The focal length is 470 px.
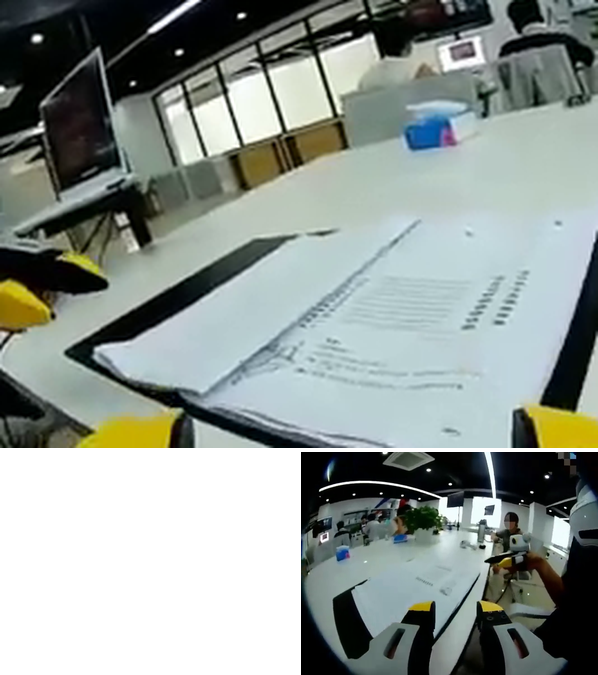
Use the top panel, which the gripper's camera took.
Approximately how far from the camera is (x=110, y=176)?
836 millimetres

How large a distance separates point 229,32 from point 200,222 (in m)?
5.042

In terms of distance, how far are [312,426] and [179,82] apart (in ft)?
19.327

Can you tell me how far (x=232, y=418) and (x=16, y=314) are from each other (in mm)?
148

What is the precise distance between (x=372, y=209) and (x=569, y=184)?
26.4cm

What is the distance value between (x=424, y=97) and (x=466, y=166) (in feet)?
2.478

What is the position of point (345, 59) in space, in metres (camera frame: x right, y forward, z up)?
(0.534, 5.352, 1.962)

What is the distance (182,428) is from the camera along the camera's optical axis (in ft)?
0.336

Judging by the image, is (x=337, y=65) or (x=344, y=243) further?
(x=337, y=65)

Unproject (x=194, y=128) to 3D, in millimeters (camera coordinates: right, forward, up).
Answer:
(-1326, 5698, 1174)

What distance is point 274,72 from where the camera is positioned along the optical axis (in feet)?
18.026

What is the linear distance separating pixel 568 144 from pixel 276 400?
1.895ft

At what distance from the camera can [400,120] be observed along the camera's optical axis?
1427 millimetres

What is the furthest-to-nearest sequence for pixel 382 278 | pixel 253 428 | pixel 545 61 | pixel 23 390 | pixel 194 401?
1. pixel 545 61
2. pixel 23 390
3. pixel 382 278
4. pixel 194 401
5. pixel 253 428

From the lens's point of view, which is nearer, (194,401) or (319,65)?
(194,401)

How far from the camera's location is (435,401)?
19.4cm

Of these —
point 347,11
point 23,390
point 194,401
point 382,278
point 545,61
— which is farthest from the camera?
point 347,11

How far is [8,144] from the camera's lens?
17.596 ft

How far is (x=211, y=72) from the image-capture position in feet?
18.179

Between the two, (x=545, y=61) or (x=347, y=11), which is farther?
(x=347, y=11)

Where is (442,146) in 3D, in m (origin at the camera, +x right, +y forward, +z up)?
(0.299, 0.947, 0.163)

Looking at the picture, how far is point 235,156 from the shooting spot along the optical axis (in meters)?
5.713

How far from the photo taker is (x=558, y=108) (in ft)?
3.144
